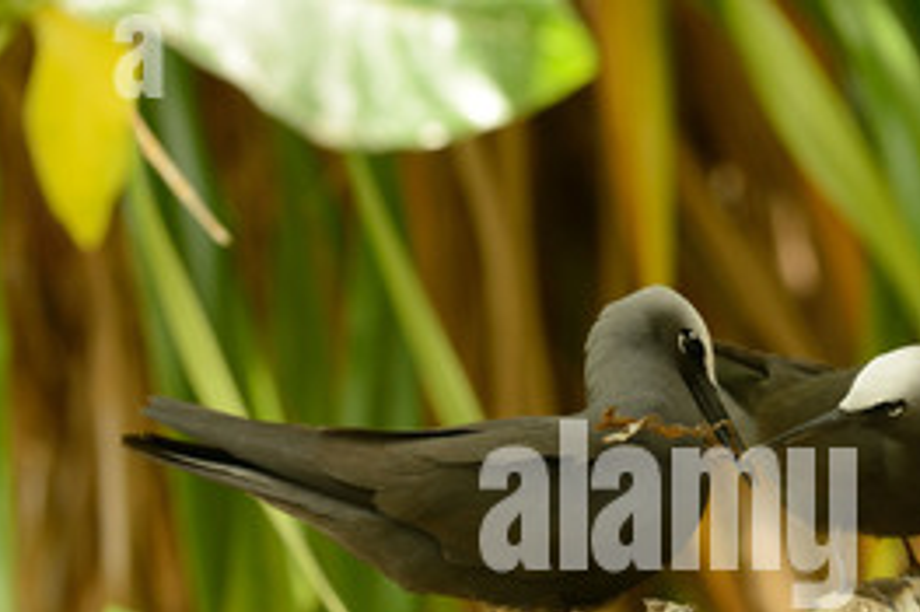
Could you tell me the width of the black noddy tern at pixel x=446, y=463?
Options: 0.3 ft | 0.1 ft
0.3 ft

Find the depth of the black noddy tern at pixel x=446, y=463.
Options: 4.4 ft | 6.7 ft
4.4 ft

